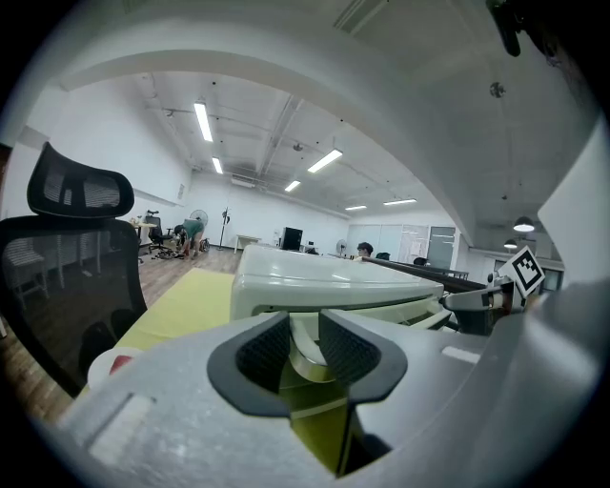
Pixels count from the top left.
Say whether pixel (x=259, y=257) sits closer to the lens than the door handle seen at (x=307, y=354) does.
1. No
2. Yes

1

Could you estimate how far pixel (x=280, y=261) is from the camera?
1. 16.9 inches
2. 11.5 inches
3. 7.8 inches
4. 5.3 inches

3

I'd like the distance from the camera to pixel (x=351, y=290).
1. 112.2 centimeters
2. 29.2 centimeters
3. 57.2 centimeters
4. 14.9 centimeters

4

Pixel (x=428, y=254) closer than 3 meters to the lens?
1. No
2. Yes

1

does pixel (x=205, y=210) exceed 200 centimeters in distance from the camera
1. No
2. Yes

2

